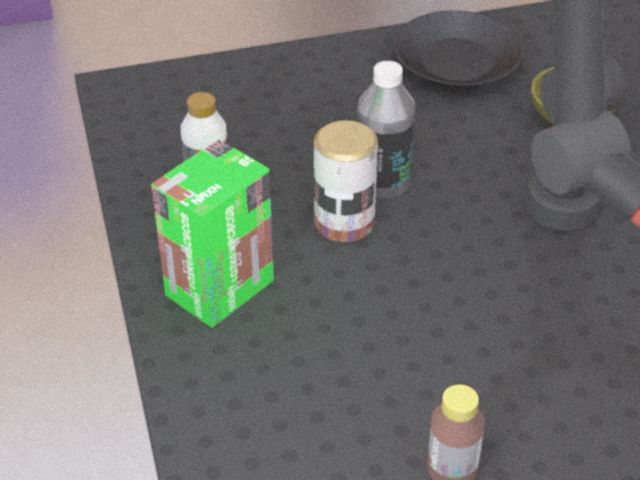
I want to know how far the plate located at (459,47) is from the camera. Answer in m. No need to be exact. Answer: 1.6
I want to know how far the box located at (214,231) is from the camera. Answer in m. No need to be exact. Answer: 1.2
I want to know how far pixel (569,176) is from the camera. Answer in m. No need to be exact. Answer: 1.1
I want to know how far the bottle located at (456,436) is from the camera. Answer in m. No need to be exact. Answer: 1.1
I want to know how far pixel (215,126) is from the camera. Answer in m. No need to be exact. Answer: 1.3
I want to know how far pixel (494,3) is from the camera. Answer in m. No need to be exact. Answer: 2.9
